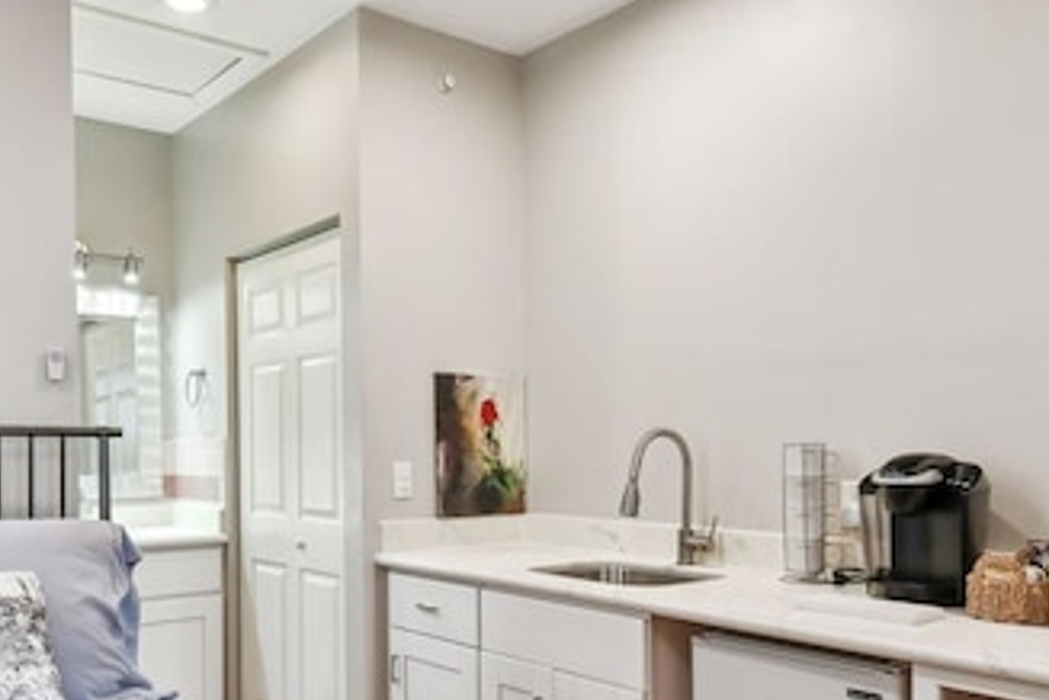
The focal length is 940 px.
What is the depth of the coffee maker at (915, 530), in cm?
204.3
